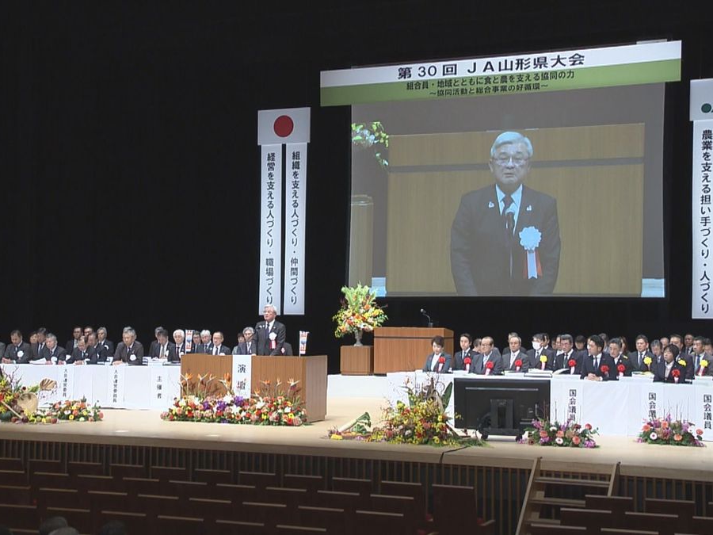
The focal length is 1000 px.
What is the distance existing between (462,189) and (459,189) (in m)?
0.05

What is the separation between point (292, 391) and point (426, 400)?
1984mm

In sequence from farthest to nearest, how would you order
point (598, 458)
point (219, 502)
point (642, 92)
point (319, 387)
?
point (642, 92), point (319, 387), point (598, 458), point (219, 502)

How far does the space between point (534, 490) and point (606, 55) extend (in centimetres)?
840

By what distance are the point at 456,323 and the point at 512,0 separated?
522 centimetres

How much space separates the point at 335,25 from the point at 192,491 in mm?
8988

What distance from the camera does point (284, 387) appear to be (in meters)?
10.1

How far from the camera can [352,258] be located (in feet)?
50.9

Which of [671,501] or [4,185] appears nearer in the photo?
[671,501]

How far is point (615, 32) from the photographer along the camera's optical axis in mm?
13969

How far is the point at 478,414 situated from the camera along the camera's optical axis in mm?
8670

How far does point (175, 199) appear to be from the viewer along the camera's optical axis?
16.5 m

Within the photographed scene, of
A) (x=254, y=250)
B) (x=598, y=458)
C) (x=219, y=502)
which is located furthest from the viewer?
(x=254, y=250)

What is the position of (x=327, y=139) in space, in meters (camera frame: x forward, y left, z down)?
(15.96, 0.46, -2.03)

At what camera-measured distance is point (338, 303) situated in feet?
51.7

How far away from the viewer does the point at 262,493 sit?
18.2 ft

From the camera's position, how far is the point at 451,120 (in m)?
14.7

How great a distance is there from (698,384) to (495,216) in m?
5.34

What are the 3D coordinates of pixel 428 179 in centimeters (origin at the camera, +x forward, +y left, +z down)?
(1484, -106, -130)

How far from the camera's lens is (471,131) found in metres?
14.6

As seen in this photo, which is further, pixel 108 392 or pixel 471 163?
pixel 471 163

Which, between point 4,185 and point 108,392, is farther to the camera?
point 4,185

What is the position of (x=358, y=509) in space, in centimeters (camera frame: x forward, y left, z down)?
(527, -1, 127)
